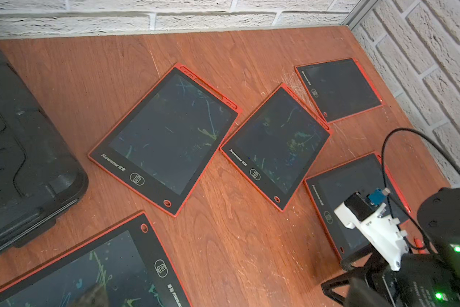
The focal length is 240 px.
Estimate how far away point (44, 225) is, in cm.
26.5
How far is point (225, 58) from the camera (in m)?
0.492
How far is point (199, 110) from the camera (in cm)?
42.0
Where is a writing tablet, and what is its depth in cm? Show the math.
Location: (272, 148)
Endpoints: (250, 116), (307, 171)
Apparent size = √((307 - 250)² + (171 - 116)²) = 79 px
True size ≈ 14.1 cm
Depth = focal length × true size / apparent size = 240 × 14.1 / 79 = 42.8 cm
